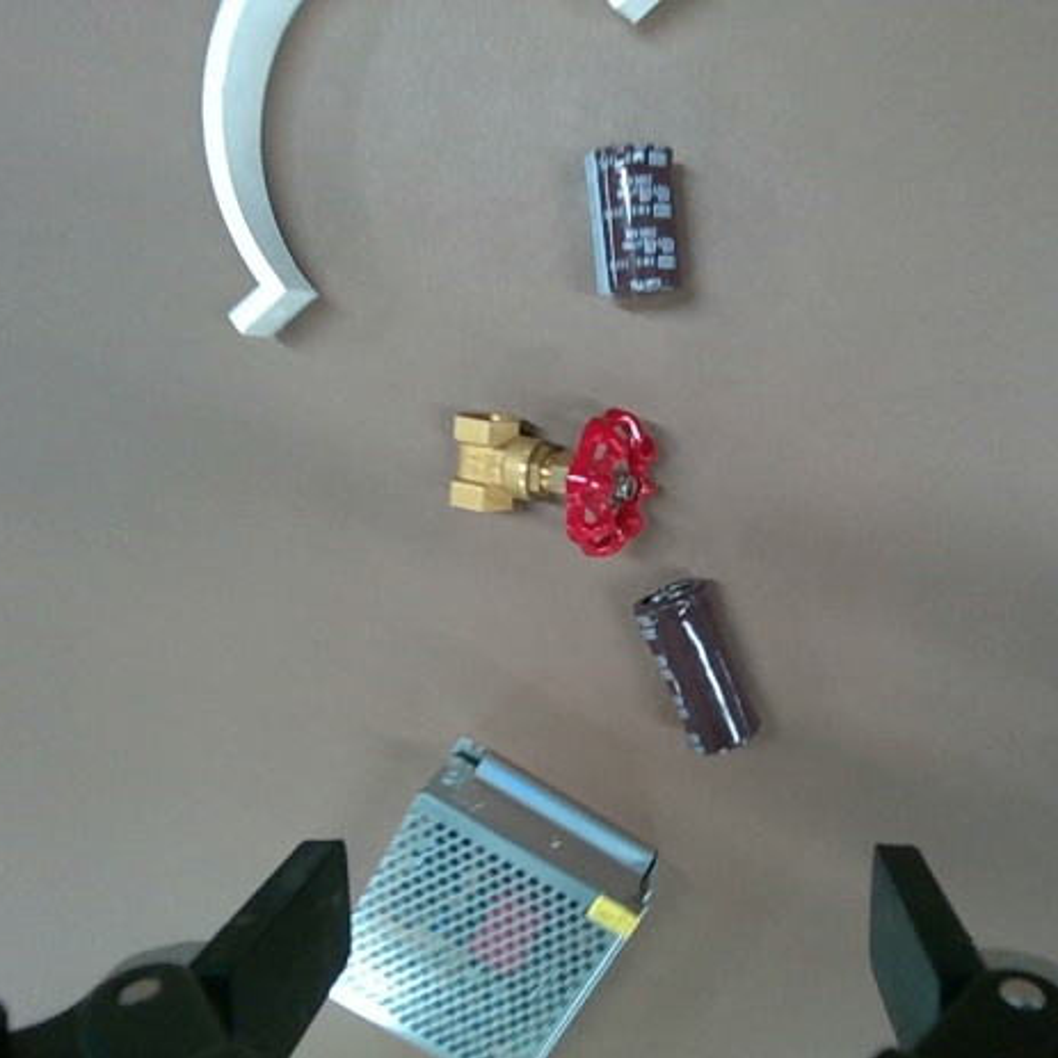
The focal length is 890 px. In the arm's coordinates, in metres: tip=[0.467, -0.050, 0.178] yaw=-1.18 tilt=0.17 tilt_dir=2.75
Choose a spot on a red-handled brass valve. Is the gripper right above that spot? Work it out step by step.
Red-handled brass valve: at (508, 467)
Where the gripper would land: (690, 635)
Error right in the picture ≈ -0.065 m
Error up in the picture ≈ 0.063 m
Picture right, in the arm's axes = (cos(yaw), sin(yaw)) = (cos(-1.18), sin(-1.18)) = (0.381, -0.925)
Picture up, in the arm's axes = (-sin(yaw), cos(yaw)) = (0.925, 0.381)
Move = error right · picture right + error up · picture up = -0.065 · (0.381, -0.925) + 0.063 · (0.925, 0.381) = (0.034, 0.084) m
Goal = tip + move = (0.467, -0.050) + (0.034, 0.084) = (0.501, 0.034) m
Length of the move = √(0.034² + 0.084²) = 0.091 m
Lined up (within 0.02 m)? 0.091 ≥ 0.02, so no
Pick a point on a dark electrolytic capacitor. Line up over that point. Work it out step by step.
Dark electrolytic capacitor: at (675, 615)
Where the gripper would land: (690, 635)
Error right in the picture ≈ -0.005 m
Error up in the picture ≈ 0.008 m
Picture right, in the arm's axes = (cos(yaw), sin(yaw)) = (cos(-1.18), sin(-1.18)) = (0.381, -0.925)
Picture up, in the arm's axes = (-sin(yaw), cos(yaw)) = (0.925, 0.381)
Move = error right · picture right + error up · picture up = -0.005 · (0.381, -0.925) + 0.008 · (0.925, 0.381) = (0.005, 0.008) m
Goal = tip + move = (0.467, -0.050) + (0.005, 0.008) = (0.472, -0.042) m
Length of the move = √(0.005² + 0.008²) = 0.009 m
Lined up to begin with (within 0.02 m)? 0.009 < 0.02, so yes
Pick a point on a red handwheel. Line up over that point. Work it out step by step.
Red handwheel: at (608, 481)
Where the gripper would land: (690, 635)
Error right in the picture ≈ -0.025 m
Error up in the picture ≈ 0.059 m
Picture right, in the arm's axes = (cos(yaw), sin(yaw)) = (cos(-1.18), sin(-1.18)) = (0.381, -0.925)
Picture up, in the arm's axes = (-sin(yaw), cos(yaw)) = (0.925, 0.381)
Move = error right · picture right + error up · picture up = -0.025 · (0.381, -0.925) + 0.059 · (0.925, 0.381) = (0.045, 0.046) m
Goal = tip + move = (0.467, -0.050) + (0.045, 0.046) = (0.512, -0.004) m
Length of the move = √(0.045² + 0.046²) = 0.064 m
Lined up to begin with (within 0.02 m)? 0.064 ≥ 0.02, so no
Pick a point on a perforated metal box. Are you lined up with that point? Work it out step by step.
Perforated metal box: at (503, 901)
Where the gripper would land: (690, 635)
Error right in the picture ≈ -0.075 m
Error up in the picture ≈ -0.110 m
Picture right, in the arm's axes = (cos(yaw), sin(yaw)) = (cos(-1.18), sin(-1.18)) = (0.381, -0.925)
Picture up, in the arm's axes = (-sin(yaw), cos(yaw)) = (0.925, 0.381)
Move = error right · picture right + error up · picture up = -0.075 · (0.381, -0.925) + (-0.110) · (0.925, 0.381) = (-0.130, 0.027) m
Goal = tip + move = (0.467, -0.050) + (-0.130, 0.027) = (0.337, -0.023) m
Length of the move = √((-0.130)² + 0.027²) = 0.133 m
Lined up (within 0.02 m)? 0.133 ≥ 0.02, so no
